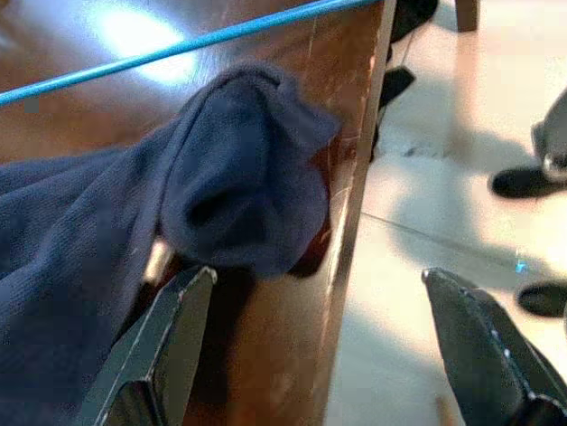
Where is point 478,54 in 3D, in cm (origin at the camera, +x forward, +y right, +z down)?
(79.3, 42.8, -34.7)

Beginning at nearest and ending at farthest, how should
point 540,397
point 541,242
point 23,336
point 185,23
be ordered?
point 540,397 → point 23,336 → point 185,23 → point 541,242

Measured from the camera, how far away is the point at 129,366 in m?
0.070

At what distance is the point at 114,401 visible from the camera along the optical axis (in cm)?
6.4

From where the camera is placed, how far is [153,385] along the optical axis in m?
0.068

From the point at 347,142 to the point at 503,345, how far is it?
12.6 centimetres

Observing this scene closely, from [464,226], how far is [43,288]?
797 mm

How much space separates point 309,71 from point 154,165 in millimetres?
99

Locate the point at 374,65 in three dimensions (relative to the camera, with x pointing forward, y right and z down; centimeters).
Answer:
(18.6, 4.7, -7.5)

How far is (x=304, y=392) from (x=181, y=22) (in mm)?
239

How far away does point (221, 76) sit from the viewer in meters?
0.153

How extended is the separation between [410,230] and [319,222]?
0.692m

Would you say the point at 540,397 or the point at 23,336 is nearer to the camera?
the point at 540,397

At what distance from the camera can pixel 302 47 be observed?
0.664 feet

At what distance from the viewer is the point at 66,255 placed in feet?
0.420

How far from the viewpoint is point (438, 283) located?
0.101 metres

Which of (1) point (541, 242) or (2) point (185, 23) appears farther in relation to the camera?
(1) point (541, 242)

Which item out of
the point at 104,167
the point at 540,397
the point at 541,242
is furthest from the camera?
the point at 541,242

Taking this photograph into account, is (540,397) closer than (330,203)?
Yes

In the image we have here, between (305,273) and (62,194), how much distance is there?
4.46 inches

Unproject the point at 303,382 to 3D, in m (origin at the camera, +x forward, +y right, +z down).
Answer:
(0.172, 0.010, 0.080)

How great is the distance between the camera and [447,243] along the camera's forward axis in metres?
0.778

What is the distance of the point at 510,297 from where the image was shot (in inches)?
28.21
